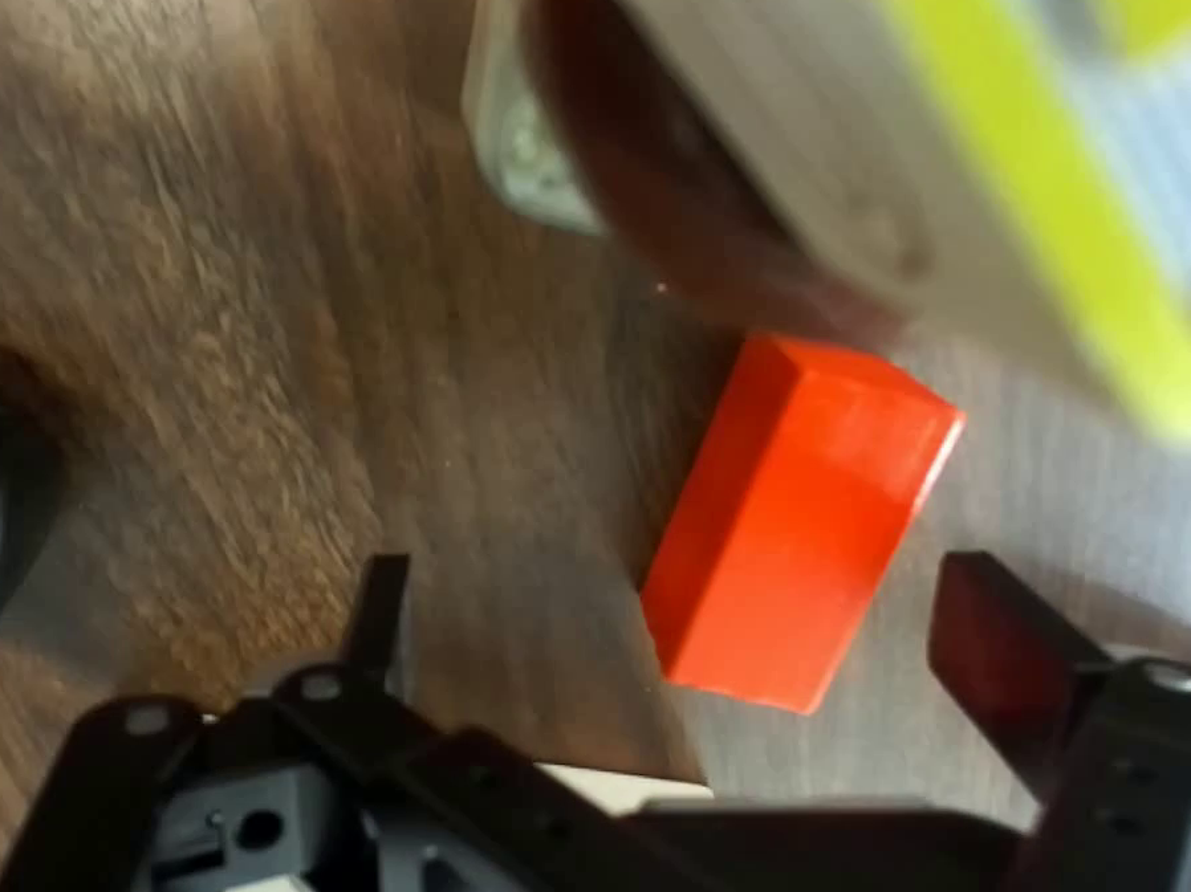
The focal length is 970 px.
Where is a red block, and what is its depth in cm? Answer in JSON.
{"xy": [796, 526], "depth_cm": 16.0}
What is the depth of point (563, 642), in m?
0.203
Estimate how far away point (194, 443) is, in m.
0.179
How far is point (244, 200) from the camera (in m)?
0.162
